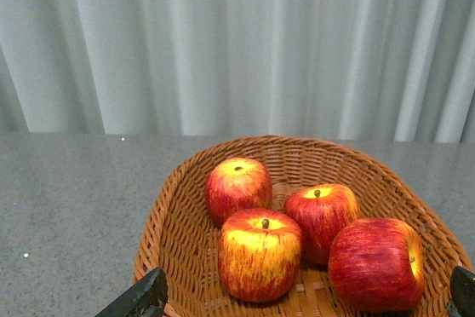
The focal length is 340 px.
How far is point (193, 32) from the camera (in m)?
0.580
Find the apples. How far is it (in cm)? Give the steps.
Location: (260, 255)
Edges: (255, 303), (265, 208)
Span in the image = √((265 - 255)² + (303 - 208)²) = 96 px
True span ≈ 7.5 cm
Depth = focal length × true span / span in the image = 340 × 7.5 / 96 = 26.6 cm
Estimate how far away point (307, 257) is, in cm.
30.5
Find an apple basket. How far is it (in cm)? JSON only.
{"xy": [298, 144], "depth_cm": 44.7}
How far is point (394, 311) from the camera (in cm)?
24.0
